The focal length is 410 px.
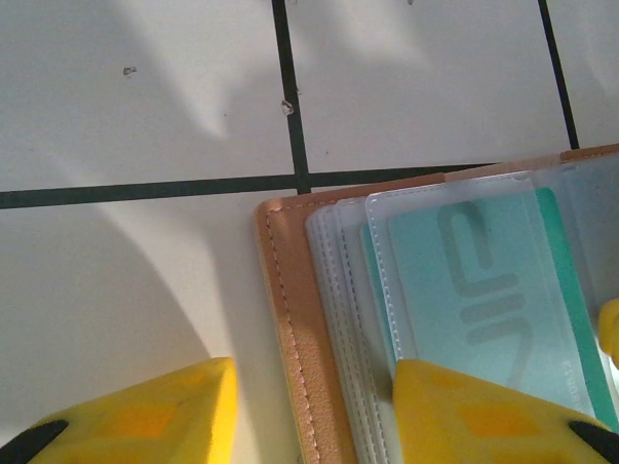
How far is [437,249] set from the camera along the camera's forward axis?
0.342 ft

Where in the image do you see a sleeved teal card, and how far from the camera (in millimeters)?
[475,291], 105 millimeters

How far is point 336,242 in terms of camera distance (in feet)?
0.328

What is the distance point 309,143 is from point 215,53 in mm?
35

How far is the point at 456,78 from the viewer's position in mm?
130

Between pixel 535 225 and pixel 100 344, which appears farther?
pixel 535 225

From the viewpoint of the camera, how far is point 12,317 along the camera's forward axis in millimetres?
87

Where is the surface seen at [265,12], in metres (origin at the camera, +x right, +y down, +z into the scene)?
(-0.013, -0.062, 0.115)

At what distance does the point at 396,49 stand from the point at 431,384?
0.322 ft

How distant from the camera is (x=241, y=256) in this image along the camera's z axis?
0.102 meters

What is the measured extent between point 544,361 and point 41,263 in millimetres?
127

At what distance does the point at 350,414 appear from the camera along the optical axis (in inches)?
3.86

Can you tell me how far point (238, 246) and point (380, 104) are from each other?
6.0 centimetres

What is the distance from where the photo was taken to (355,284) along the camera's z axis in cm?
9.9

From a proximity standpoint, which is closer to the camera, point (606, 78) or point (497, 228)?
point (497, 228)

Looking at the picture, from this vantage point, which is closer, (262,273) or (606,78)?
(262,273)

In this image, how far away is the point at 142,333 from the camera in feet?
0.307

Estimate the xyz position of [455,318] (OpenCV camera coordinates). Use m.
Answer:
(0.037, 0.022, 0.102)
